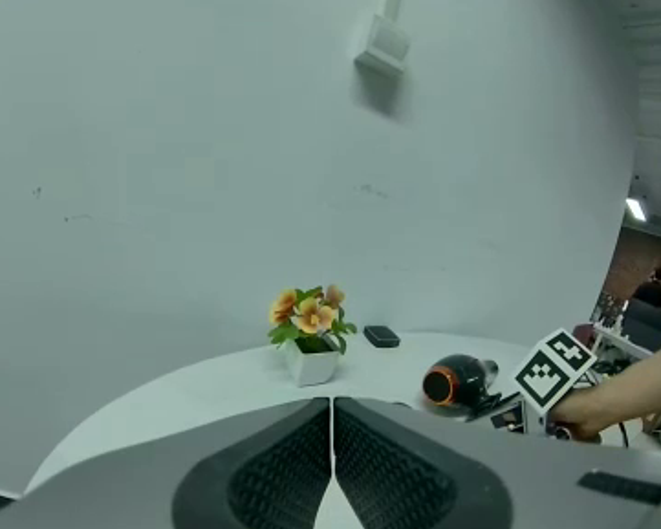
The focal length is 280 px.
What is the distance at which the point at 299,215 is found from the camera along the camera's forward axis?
1.552 ft

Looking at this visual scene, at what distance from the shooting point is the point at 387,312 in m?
0.62

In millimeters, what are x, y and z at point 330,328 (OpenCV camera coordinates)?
(0, 86, 362)

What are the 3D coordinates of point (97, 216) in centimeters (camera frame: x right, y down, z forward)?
(-35.2, -7.3, 34.4)

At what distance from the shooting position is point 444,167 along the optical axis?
0.56 meters

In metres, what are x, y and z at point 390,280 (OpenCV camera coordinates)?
(0.132, 0.036, 0.594)

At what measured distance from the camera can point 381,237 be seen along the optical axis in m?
0.55

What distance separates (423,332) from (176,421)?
1.928 ft

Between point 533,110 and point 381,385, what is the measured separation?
84.4 cm

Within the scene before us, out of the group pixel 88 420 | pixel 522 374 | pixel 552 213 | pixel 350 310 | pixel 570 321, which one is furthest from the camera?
pixel 570 321

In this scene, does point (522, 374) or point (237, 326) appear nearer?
point (522, 374)

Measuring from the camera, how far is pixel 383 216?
0.54 m

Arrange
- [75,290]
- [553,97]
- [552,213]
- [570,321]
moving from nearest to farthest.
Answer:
[75,290]
[553,97]
[552,213]
[570,321]

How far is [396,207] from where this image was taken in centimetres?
54.5

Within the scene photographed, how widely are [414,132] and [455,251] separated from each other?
0.30 meters

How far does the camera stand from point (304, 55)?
1.285 ft

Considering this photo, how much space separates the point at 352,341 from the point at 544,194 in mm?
781

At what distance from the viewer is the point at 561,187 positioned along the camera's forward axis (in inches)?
31.11

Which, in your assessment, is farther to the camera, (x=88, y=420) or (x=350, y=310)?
(x=350, y=310)

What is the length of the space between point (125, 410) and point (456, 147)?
74.3 centimetres

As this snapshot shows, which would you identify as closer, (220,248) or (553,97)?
(220,248)

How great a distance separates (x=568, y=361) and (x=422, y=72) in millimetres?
558

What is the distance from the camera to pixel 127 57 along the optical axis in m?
0.29
